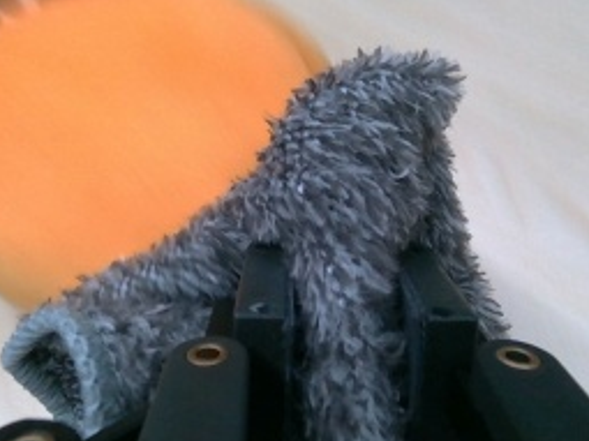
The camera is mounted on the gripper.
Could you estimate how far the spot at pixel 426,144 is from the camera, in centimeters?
It's about 9.5 centimeters away.
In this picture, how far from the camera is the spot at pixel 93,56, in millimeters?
The depth is 141 millimeters.
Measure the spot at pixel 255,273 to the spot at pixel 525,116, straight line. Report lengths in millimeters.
That's roughly 180 millimeters.
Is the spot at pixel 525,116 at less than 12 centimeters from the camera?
No
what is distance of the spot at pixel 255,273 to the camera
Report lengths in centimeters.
8.3 centimeters, roughly.
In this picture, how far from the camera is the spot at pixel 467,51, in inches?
9.9 inches, roughly.
